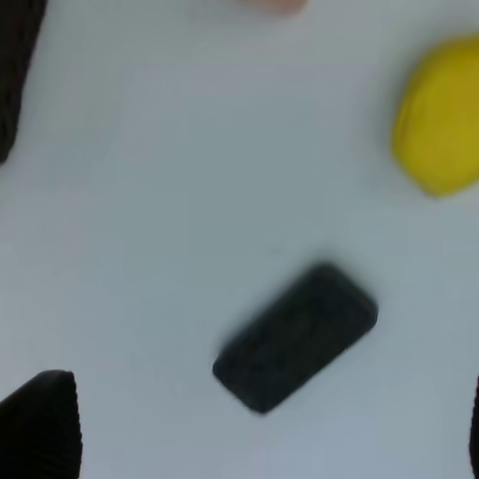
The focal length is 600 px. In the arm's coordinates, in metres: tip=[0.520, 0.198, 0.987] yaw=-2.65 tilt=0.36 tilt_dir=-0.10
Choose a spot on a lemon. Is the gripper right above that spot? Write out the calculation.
Lemon: at (460, 112)
Going straight down, the gripper lands at: (386, 211)
Offset right in the picture ≈ 0.037 m
Offset up in the picture ≈ 0.055 m
Picture right, in the arm's axes = (cos(yaw), sin(yaw)) = (cos(-2.65), sin(-2.65)) = (-0.882, -0.472)
Picture up, in the arm's axes = (-sin(yaw), cos(yaw)) = (0.472, -0.882)
Move = offset right × picture right + offset up × picture up = 0.037 × (-0.882, -0.472) + 0.055 × (0.472, -0.882) = (-0.007, -0.066) m
Target = tip + move = (0.520, 0.198) + (-0.007, -0.066) = (0.513, 0.132) m
Distance to move = √((-0.007)² + (-0.066)²) = 0.066 m
Lined up (within 0.02 m)? 0.066 ≥ 0.02, so no
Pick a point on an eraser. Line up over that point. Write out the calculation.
Eraser: at (295, 336)
Going straight down, the gripper lands at: (386, 211)
Offset right in the picture ≈ -0.052 m
Offset up in the picture ≈ -0.080 m
Picture right, in the arm's axes = (cos(yaw), sin(yaw)) = (cos(-2.65), sin(-2.65)) = (-0.882, -0.472)
Picture up, in the arm's axes = (-sin(yaw), cos(yaw)) = (0.472, -0.882)
Move = offset right × picture right + offset up × picture up = -0.052 × (-0.882, -0.472) + (-0.080) × (0.472, -0.882) = (0.008, 0.095) m
Target = tip + move = (0.520, 0.198) + (0.008, 0.095) = (0.528, 0.293) m
Distance to move = √(0.008² + 0.095²) = 0.095 m
Lined up before the move (within 0.02 m)? 0.095 ≥ 0.02, so no
